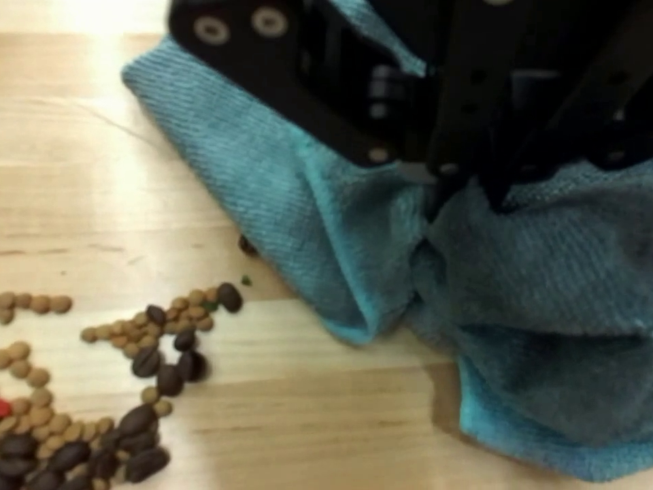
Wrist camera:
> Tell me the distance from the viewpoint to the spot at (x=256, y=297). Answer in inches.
8.7 inches.
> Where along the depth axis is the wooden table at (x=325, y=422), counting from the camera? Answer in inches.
8.4 inches.
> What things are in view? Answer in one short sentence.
A black gripper, a teal cloth, dark beans, small tan pieces, and a bit of something red are on or above a wooden surface.
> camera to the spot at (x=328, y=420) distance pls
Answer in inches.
8.4 inches.
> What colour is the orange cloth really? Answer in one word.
Blue
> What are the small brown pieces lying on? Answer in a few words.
On a wooden surface
